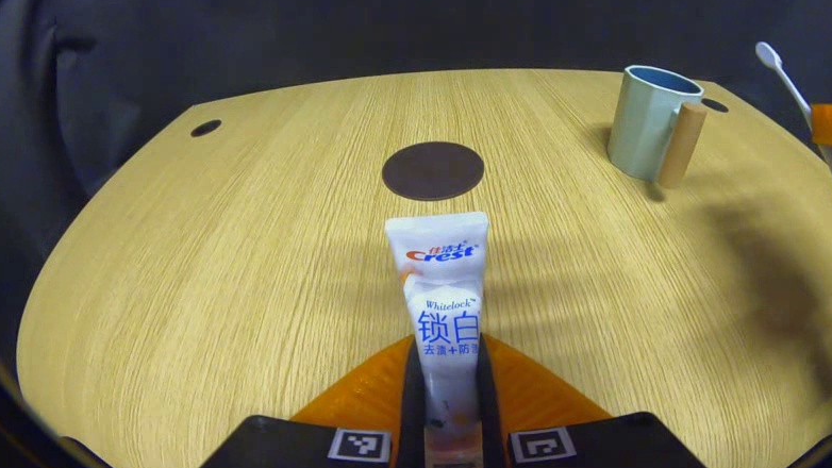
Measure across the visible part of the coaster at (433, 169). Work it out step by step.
True size ~ 9.0 cm
Opposite edges: (382, 171), (483, 171)
Size in the image = 483 - 382 = 101 px
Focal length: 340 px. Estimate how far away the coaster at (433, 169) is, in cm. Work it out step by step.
Depth = focal length * true size / size in the image = 340 * 9.0 / 101 = 30.3 cm
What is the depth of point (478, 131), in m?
0.353
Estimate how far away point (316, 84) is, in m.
0.514
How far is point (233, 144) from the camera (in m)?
0.366
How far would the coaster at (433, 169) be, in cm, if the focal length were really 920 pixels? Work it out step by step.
Depth = focal length * true size / size in the image = 920 * 9.0 / 101 = 82.0 cm
